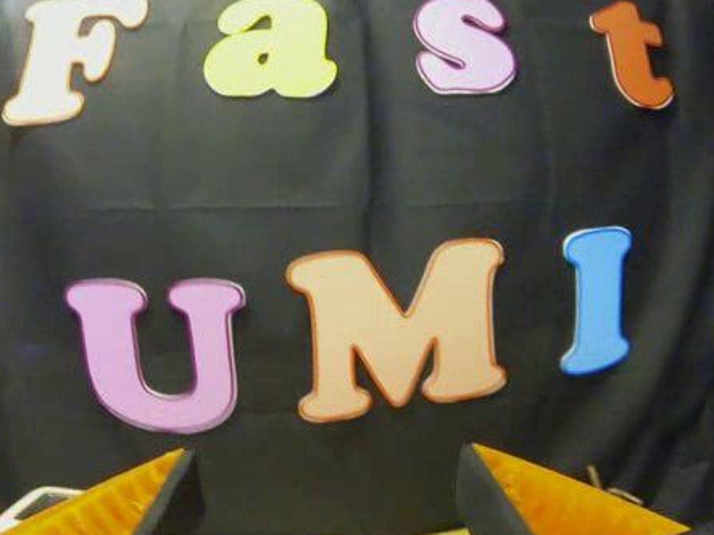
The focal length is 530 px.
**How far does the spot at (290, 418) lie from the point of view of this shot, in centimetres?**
Depth: 77.6 cm.

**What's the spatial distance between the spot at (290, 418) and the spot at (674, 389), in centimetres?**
Around 75.7 cm.

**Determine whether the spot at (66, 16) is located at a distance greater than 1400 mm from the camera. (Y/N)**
N

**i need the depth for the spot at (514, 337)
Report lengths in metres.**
Maybe 0.824 m.

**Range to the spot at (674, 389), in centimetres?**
88.4 cm from the camera.

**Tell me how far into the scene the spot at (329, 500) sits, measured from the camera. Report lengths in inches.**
Around 31.3 in.

